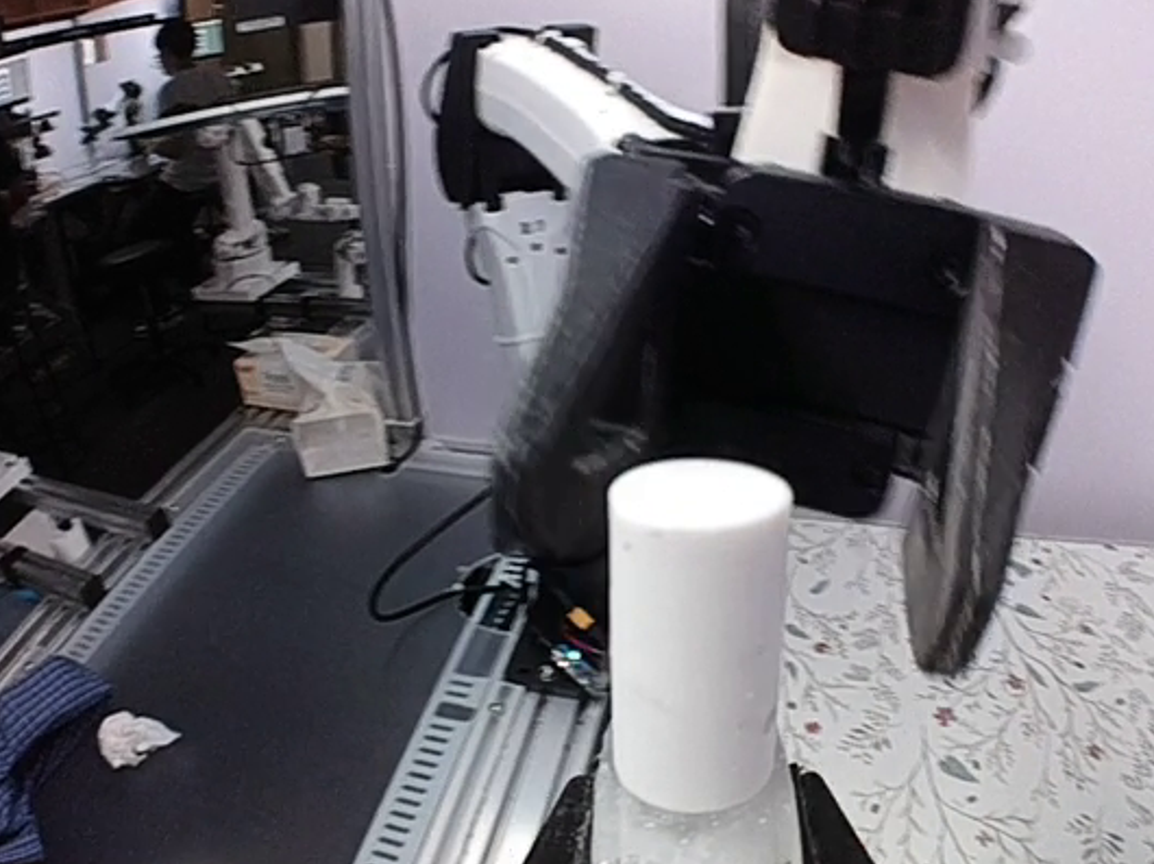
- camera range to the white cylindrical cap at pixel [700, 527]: 2 in
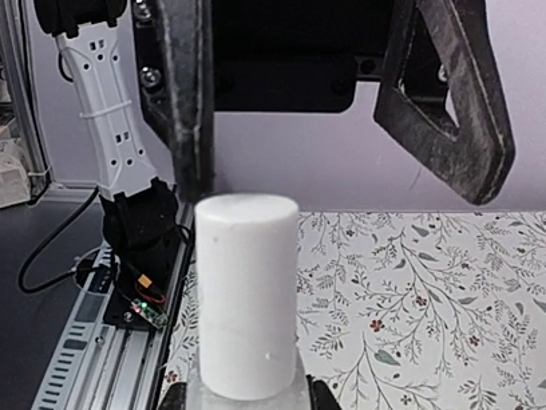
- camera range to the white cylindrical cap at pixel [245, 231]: 2 in
